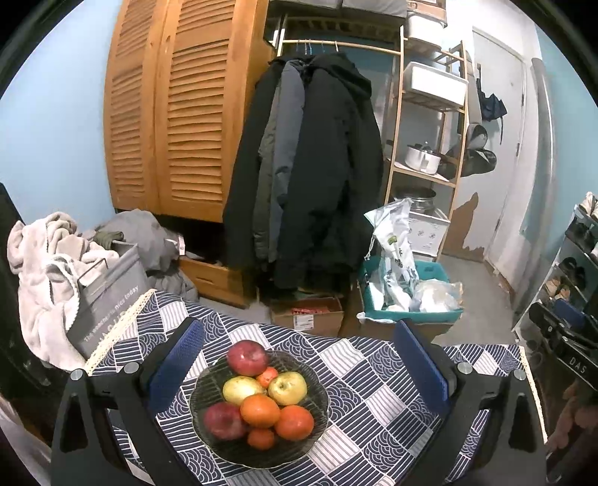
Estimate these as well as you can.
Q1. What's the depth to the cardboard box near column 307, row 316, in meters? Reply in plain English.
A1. Seen from the camera, the cardboard box near column 307, row 316 lies at a depth of 0.842 m.

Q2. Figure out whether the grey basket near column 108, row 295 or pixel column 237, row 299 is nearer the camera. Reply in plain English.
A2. Depth-wise, of pixel column 237, row 299 and the grey basket near column 108, row 295, the nearer is the grey basket near column 108, row 295.

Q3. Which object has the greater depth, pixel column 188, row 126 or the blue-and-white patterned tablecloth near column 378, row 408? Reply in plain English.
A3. Of pixel column 188, row 126 and the blue-and-white patterned tablecloth near column 378, row 408, the more remote from the camera is pixel column 188, row 126.

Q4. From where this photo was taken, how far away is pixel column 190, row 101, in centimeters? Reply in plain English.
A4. The camera is separated from pixel column 190, row 101 by 59.4 cm.

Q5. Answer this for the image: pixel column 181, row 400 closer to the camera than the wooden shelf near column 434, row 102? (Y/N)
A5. Y

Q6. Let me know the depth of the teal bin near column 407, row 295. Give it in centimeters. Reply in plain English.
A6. Relative to the camera, the teal bin near column 407, row 295 sits at a depth of 68.4 cm.

